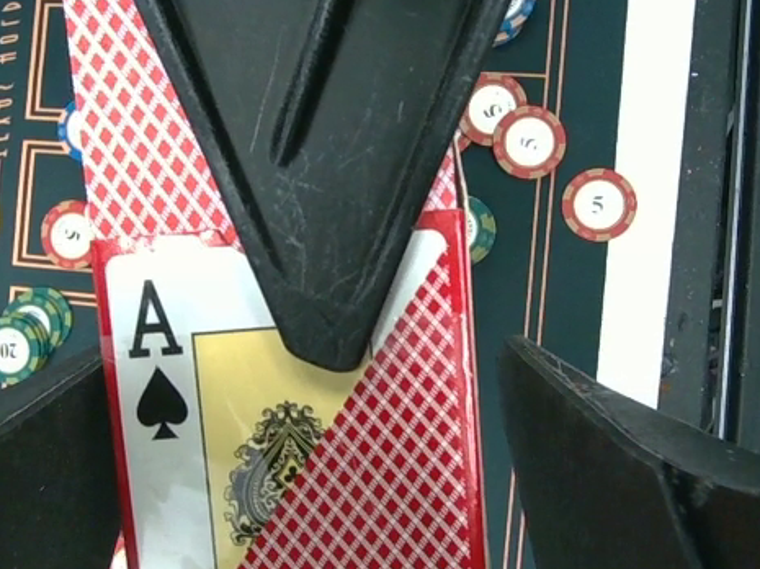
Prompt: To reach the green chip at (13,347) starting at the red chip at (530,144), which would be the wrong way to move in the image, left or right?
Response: right

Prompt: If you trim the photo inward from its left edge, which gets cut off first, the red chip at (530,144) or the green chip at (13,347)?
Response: the green chip

